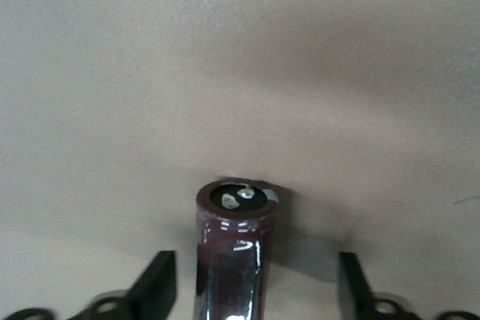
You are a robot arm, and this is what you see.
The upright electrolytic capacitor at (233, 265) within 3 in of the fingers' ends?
yes
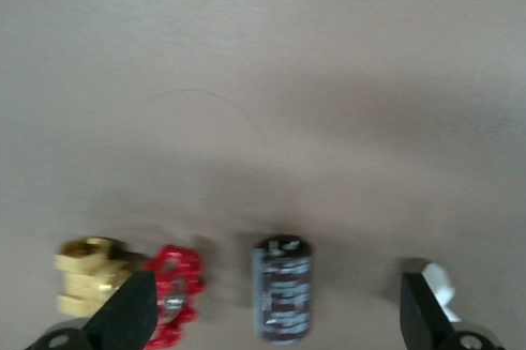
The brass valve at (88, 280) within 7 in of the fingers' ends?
yes
